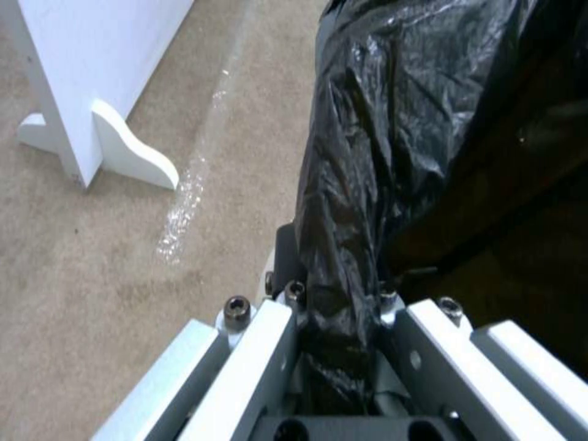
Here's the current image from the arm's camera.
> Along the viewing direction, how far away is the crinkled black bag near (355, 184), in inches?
roughly 3.9 in
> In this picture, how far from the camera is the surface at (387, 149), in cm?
roughly 10.6 cm
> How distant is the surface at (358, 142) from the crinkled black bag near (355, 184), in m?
roughly 0.013 m
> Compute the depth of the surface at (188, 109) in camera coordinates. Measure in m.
roughly 0.702 m
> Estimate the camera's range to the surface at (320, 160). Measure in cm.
roughly 10.4 cm
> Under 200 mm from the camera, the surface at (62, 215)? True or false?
false
